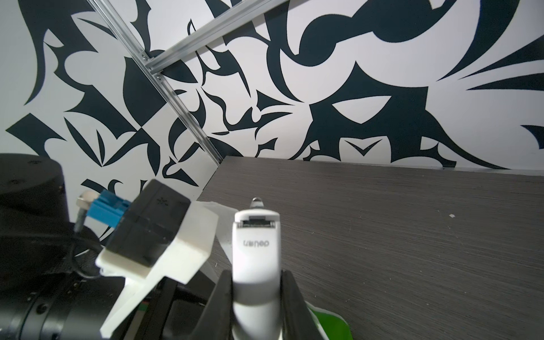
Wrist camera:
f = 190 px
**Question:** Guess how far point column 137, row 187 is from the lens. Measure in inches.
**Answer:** 24.8

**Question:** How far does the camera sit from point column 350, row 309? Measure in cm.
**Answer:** 34.0

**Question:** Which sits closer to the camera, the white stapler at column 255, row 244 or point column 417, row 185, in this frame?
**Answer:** white stapler at column 255, row 244

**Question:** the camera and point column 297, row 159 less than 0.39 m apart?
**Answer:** no

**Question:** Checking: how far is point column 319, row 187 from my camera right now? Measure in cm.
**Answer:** 53.2

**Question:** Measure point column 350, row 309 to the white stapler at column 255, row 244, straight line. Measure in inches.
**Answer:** 14.6

